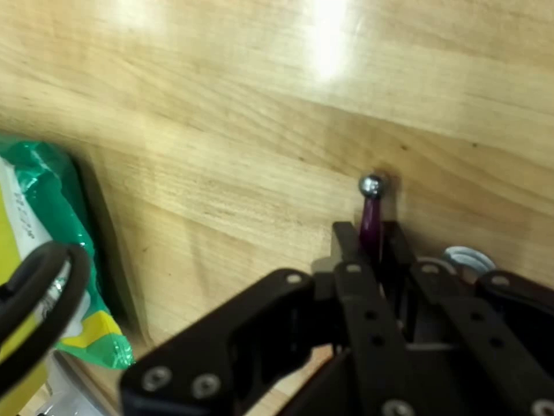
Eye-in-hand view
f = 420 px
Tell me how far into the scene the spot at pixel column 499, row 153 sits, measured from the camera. Estimated at 14.5 centimeters.
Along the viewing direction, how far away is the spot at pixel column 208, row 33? The spot at pixel column 208, row 33 sits about 17.5 centimeters away.
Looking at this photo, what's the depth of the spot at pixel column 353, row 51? Roughly 15.1 centimeters from the viewpoint.
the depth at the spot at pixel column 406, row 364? Depth: 8.1 centimeters.
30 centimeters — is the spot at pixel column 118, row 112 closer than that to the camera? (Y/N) Y
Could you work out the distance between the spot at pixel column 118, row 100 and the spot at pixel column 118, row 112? Best guess: 0.6 centimeters.
